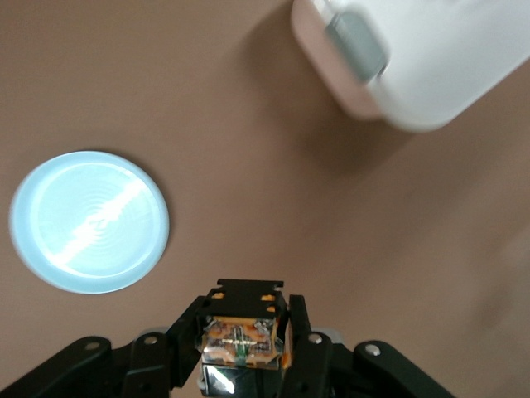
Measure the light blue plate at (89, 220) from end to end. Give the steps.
True span ≈ 18.4 cm
Edges: (89, 152), (89, 293)
Apparent span = 293 − 152 = 141 px
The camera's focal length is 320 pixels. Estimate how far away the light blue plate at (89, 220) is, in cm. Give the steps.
Distance from the camera = focal length × true span ÷ apparent span = 320 × 18.4 ÷ 141 = 41.8 cm
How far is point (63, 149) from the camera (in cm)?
40.4
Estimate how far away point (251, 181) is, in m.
0.453
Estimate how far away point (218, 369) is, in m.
0.129
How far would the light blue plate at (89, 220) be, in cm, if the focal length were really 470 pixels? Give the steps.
Distance from the camera = focal length × true span ÷ apparent span = 470 × 18.4 ÷ 141 = 61.3 cm
